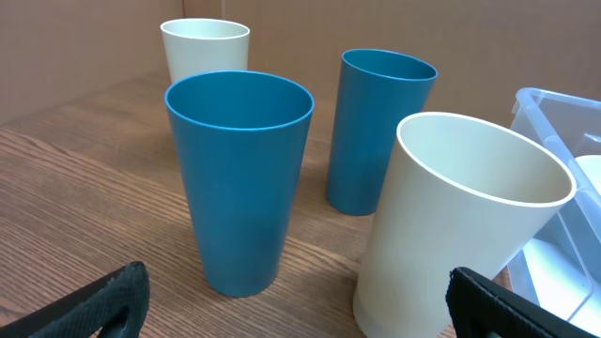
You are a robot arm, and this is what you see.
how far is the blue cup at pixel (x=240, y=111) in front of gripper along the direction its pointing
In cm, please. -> 16.1cm
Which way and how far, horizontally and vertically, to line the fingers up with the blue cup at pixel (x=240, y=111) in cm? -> Left: 4.7cm; up: 0.9cm
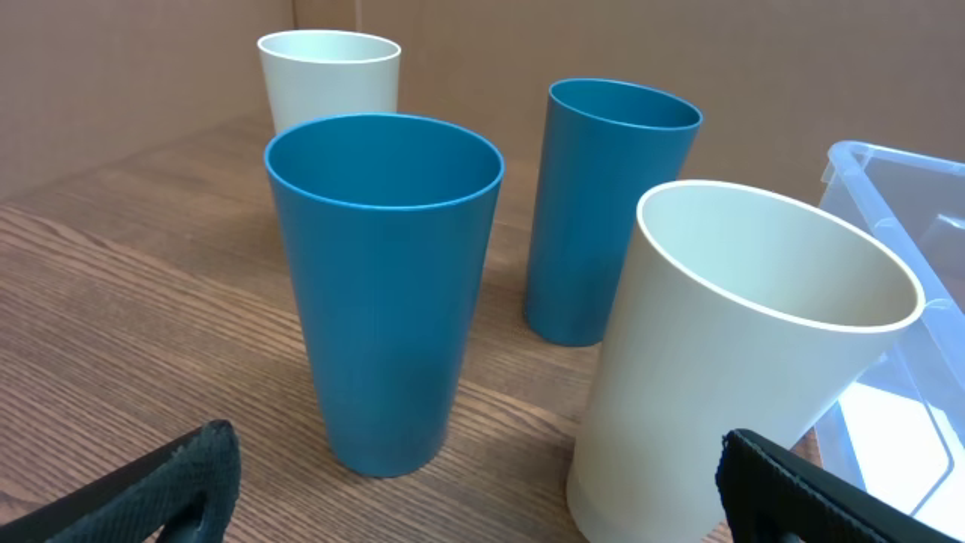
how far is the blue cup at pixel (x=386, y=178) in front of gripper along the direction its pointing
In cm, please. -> 16.2cm
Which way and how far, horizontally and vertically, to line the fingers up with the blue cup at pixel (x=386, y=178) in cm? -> Left: 4.7cm; up: 0.9cm
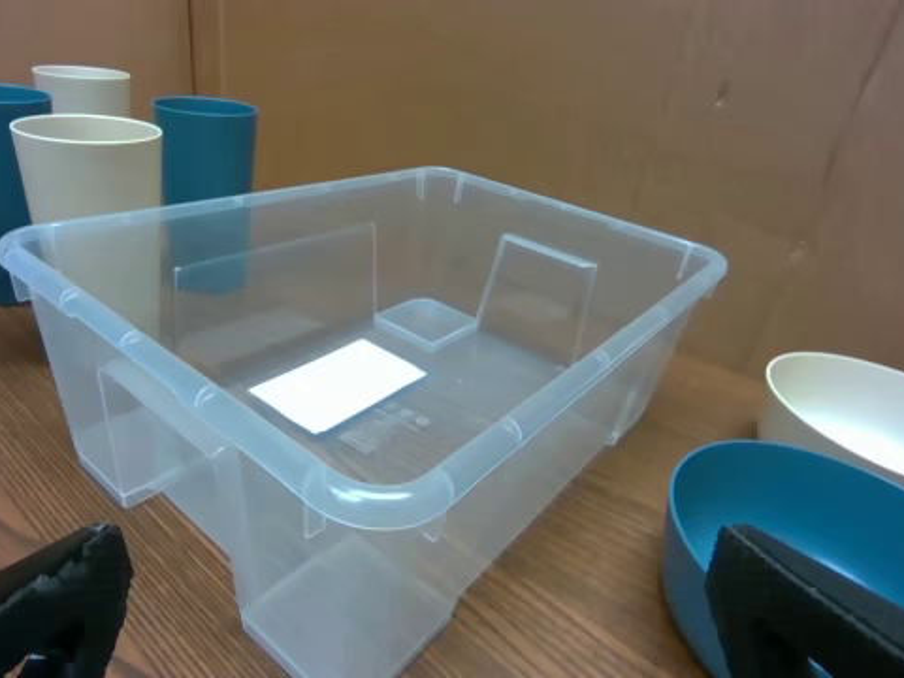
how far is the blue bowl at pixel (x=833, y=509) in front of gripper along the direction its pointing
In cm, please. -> 20.4cm
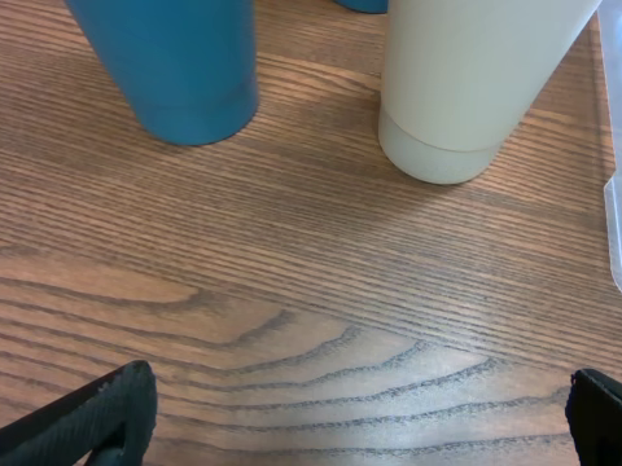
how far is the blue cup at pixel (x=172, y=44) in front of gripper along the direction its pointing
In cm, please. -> 11.2cm
